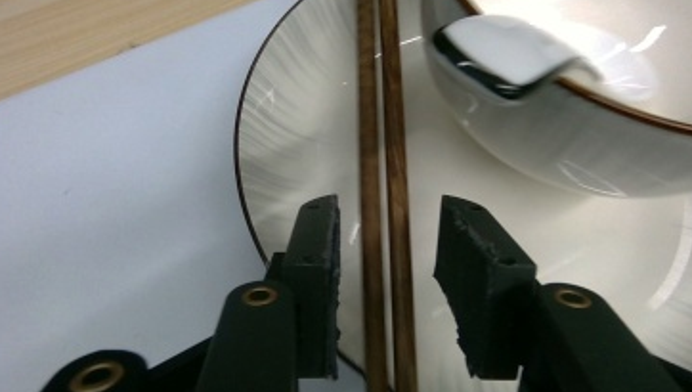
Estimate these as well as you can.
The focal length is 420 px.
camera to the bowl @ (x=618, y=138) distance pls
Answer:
Measured from the camera, the bowl @ (x=618, y=138) is 8.5 cm away.
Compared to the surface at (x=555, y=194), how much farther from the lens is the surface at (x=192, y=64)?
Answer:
Relative to the camera, the surface at (x=192, y=64) is deeper than the surface at (x=555, y=194) by 3.1 cm.
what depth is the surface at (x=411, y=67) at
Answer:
The estimated depth of the surface at (x=411, y=67) from the camera is 17.0 cm.
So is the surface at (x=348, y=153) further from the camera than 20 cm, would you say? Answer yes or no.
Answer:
No
